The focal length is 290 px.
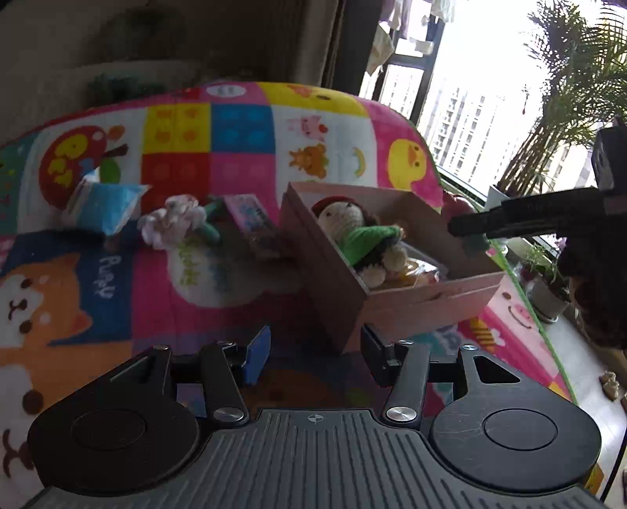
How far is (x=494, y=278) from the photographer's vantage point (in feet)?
0.890

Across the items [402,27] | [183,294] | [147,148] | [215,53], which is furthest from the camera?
[402,27]

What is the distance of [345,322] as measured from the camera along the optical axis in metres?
0.223

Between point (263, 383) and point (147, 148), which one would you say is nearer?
point (263, 383)

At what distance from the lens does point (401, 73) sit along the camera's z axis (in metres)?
2.495

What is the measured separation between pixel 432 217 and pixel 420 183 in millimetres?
231

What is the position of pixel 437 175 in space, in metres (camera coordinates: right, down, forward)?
(0.281, -0.191, 0.608)

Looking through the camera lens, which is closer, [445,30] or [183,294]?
[183,294]

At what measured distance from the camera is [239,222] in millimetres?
319

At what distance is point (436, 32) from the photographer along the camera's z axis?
1902 millimetres

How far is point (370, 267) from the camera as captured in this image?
9.61 inches

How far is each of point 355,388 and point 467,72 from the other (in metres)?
2.727

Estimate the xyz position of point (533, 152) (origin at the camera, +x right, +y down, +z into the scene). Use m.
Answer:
(1.337, -0.652, 1.323)

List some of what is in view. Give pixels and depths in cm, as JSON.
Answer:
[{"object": "blue tissue pack", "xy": [103, 206], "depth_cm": 25.2}, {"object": "little book", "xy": [252, 215], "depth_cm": 33.7}, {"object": "play mat", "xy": [243, 129], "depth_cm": 39.8}, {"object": "knitted doll", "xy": [359, 239], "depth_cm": 26.2}, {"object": "cloth flower", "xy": [173, 219], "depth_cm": 28.5}]

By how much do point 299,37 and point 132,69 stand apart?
56.1 cm

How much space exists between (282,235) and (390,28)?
317.4 cm

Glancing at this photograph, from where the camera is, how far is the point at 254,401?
0.605 feet

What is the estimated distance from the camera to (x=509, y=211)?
17.4 centimetres
